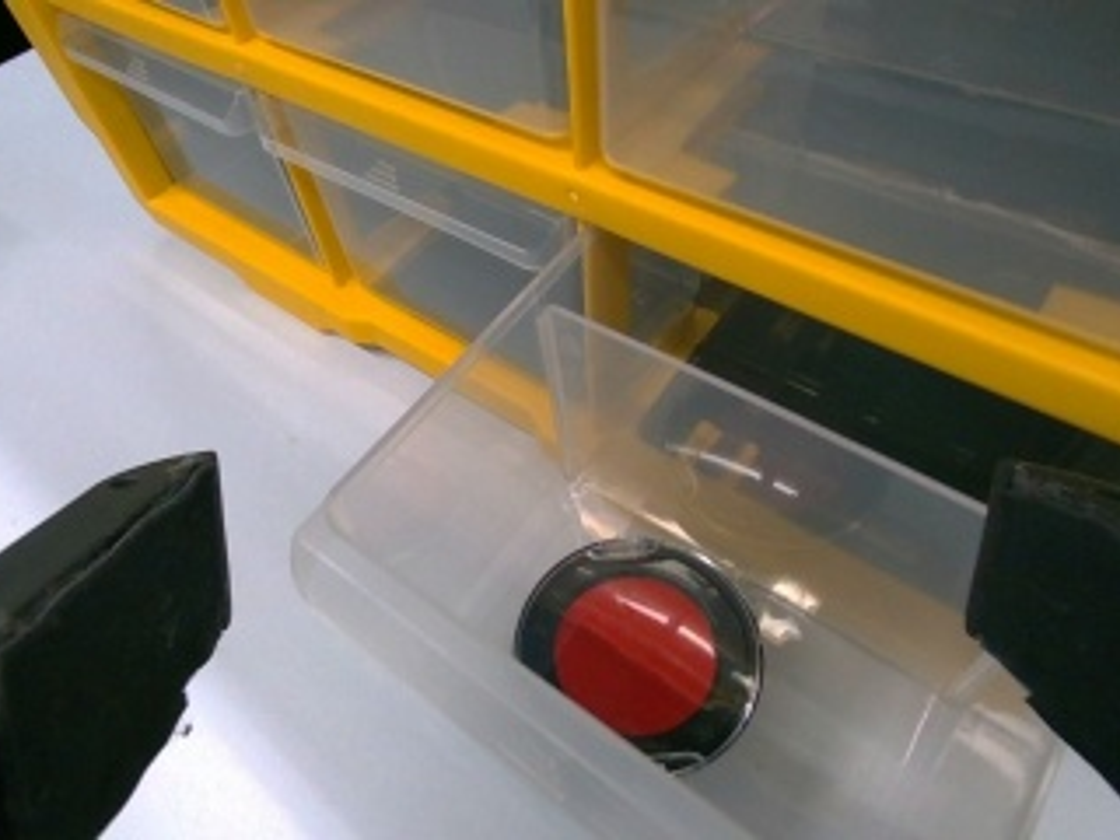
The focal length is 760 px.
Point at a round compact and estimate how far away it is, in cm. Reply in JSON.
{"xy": [638, 631], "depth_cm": 19.6}
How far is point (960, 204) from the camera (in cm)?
12.2
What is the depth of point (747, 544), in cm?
20.1
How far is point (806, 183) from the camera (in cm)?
13.7
